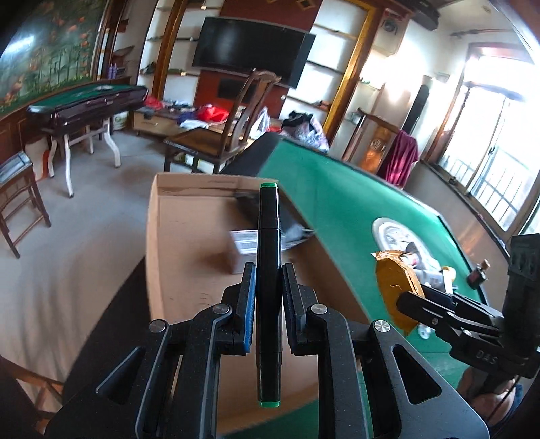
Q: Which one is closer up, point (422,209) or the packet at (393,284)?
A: Looks like the packet at (393,284).
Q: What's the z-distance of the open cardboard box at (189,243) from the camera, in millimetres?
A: Roughly 236 millimetres from the viewpoint.
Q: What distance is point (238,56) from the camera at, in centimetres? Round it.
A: I'd estimate 168 centimetres.
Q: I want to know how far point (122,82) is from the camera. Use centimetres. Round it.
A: It's 187 centimetres away.
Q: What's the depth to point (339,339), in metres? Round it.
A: I'd estimate 0.06 metres.
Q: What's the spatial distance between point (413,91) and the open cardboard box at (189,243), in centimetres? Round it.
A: 236 centimetres
